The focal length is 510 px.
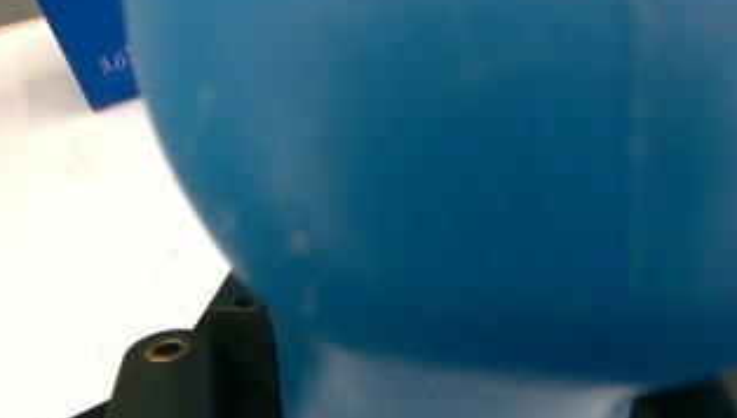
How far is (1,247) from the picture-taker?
0.286 m

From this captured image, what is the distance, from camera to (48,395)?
21.4cm

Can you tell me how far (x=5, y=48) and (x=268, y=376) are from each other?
1.868ft

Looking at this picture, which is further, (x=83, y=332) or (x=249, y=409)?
(x=83, y=332)

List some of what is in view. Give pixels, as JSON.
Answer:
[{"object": "blue bottle", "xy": [501, 160]}]

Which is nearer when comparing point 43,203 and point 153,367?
point 153,367

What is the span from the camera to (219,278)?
257mm

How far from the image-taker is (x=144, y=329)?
0.236 meters

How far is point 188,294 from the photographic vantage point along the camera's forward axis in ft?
0.822

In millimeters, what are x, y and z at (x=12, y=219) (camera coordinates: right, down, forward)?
(-211, 6, 304)

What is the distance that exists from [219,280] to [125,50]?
22.0 cm

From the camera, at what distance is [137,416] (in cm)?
6.0

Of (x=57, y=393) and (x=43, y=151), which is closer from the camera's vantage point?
(x=57, y=393)

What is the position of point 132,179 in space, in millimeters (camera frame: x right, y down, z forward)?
(-149, -18, 325)

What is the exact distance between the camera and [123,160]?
34.1 cm

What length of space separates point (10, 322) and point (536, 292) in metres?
0.278

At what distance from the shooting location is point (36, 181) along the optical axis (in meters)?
0.330

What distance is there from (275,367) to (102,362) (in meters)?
0.182
